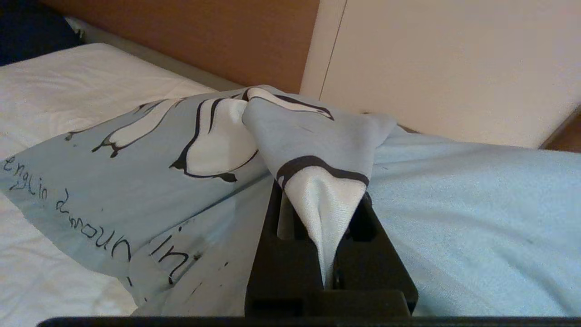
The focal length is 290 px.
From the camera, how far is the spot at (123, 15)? 92.9 cm.
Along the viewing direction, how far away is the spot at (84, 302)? 46.9 cm.
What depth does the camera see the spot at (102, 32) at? 100.4 cm.
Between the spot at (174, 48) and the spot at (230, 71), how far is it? 20.3 cm.
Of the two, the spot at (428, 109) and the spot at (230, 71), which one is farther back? The spot at (230, 71).
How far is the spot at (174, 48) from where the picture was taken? 91.3 cm.
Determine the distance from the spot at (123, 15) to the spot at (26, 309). 85.7 cm.
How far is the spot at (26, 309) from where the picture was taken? 44.7 cm.
